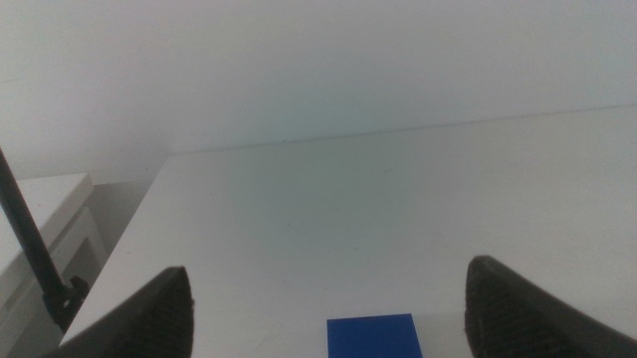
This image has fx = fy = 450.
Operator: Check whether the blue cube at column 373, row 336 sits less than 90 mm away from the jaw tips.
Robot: no
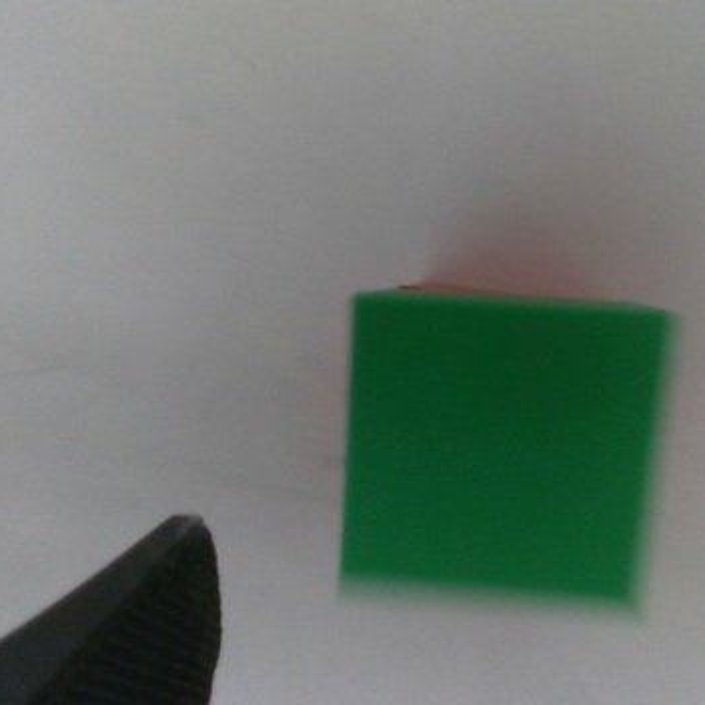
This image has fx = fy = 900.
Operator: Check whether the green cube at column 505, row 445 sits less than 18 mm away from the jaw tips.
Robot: no
